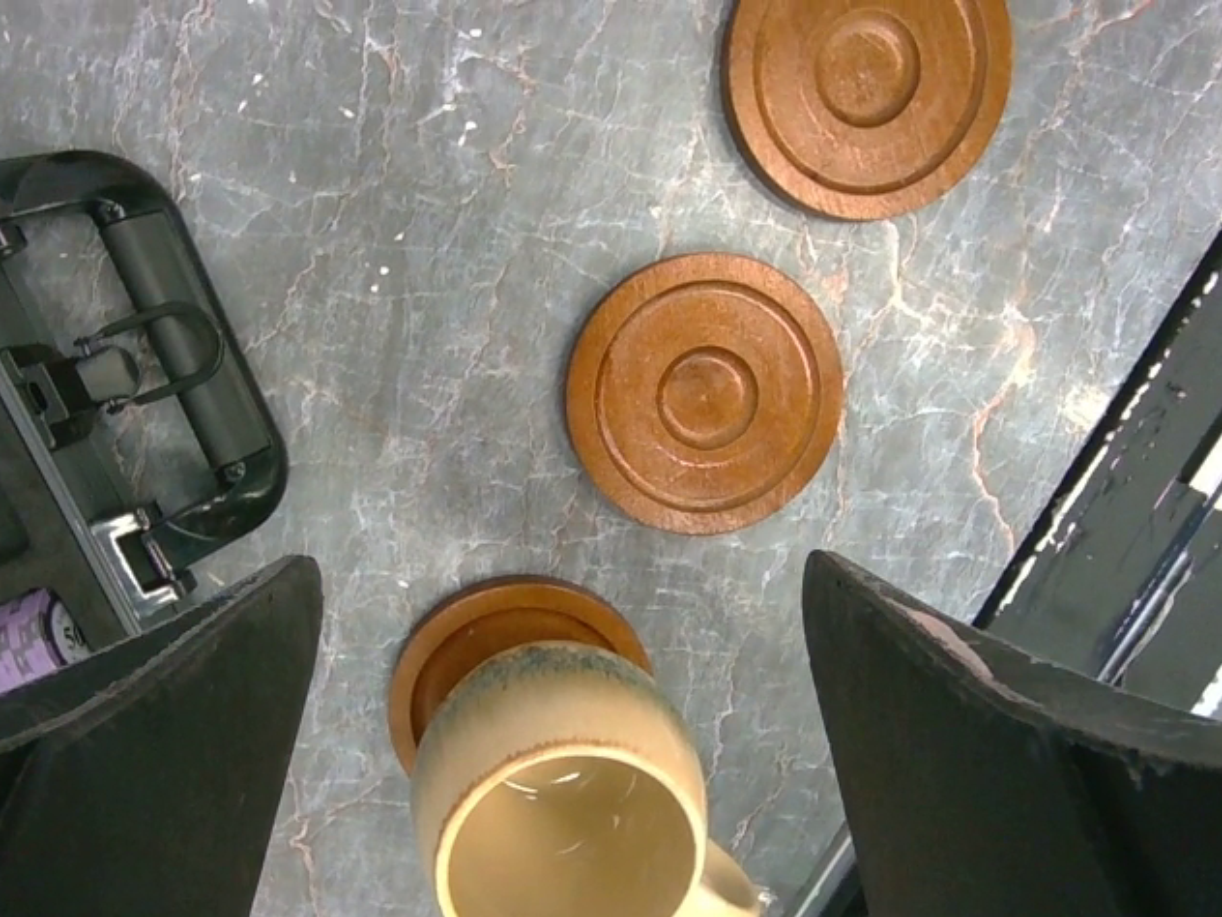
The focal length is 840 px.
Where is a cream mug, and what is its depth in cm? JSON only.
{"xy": [569, 846], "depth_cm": 31.4}
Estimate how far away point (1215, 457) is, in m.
0.365
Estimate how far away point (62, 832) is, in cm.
7.3
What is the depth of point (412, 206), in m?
0.306
